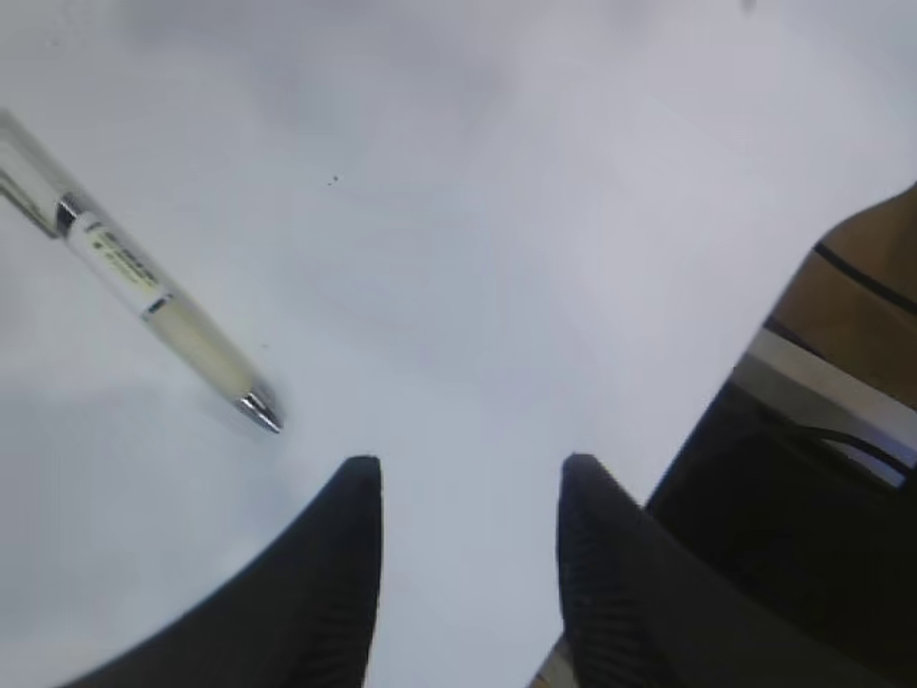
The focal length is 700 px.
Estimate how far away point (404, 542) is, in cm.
24.8
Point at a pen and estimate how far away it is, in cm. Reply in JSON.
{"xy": [36, 185], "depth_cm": 21.0}
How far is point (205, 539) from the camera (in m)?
0.24
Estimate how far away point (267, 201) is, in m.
0.23
